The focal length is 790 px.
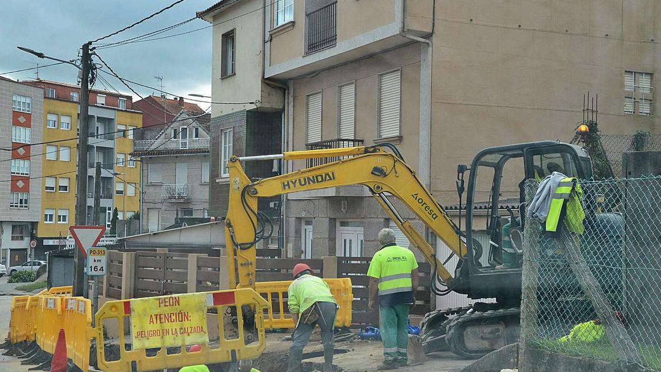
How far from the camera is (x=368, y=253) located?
66.4ft

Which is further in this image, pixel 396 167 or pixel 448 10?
pixel 448 10

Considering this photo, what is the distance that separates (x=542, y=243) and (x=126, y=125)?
2961 inches

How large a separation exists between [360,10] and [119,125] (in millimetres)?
63328

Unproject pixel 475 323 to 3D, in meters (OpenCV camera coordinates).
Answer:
(2.05, 1.95, 11.21)

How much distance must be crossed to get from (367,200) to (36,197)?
188 ft

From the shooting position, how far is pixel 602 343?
705 centimetres

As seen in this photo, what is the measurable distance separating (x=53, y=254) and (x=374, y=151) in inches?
673

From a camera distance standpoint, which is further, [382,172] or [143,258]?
[143,258]

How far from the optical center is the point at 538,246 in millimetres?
7666

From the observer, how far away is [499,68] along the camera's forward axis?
18.3 m

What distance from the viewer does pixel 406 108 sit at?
18.8m

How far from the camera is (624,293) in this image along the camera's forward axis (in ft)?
23.1

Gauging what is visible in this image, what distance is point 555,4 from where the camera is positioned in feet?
61.4

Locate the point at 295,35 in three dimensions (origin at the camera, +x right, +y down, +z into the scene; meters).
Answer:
(-1.00, -4.32, 22.68)

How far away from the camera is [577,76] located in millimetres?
18943

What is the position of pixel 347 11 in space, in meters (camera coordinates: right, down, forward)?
(0.44, -4.42, 20.03)

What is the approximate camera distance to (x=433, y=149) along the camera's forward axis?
17.9 meters

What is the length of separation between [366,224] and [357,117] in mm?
2822

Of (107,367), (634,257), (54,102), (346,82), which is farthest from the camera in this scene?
(54,102)

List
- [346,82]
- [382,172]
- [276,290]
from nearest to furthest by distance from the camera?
[382,172], [276,290], [346,82]

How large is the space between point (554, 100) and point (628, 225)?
12125mm
